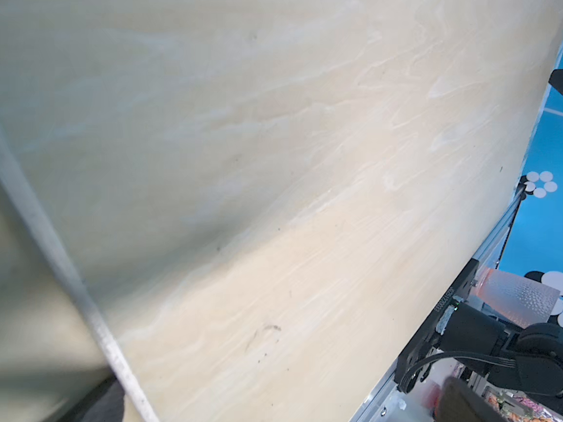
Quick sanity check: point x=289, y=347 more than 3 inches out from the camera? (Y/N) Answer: Y.
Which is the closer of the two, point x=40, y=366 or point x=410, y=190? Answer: point x=40, y=366
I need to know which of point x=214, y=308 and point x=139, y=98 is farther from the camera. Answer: point x=214, y=308
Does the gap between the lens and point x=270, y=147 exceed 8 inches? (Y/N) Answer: N.
